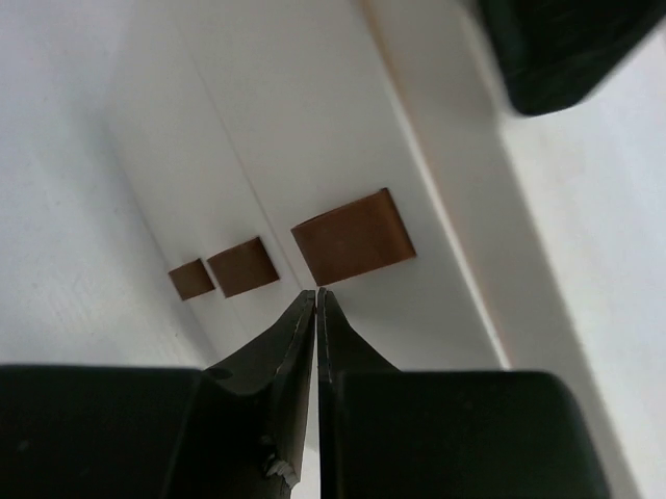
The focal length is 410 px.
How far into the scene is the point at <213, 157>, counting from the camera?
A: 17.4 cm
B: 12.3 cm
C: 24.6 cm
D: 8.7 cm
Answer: A
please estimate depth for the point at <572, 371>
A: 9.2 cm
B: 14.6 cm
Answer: A
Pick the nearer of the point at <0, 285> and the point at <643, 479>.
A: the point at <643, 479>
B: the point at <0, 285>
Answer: A
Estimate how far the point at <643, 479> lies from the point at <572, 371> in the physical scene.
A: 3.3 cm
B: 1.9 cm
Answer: A
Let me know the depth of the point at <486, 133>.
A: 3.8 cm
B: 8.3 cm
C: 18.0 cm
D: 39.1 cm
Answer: B
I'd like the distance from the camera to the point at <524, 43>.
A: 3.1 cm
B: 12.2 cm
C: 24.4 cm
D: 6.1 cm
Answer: D
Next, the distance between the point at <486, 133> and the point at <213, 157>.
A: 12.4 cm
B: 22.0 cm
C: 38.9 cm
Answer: A
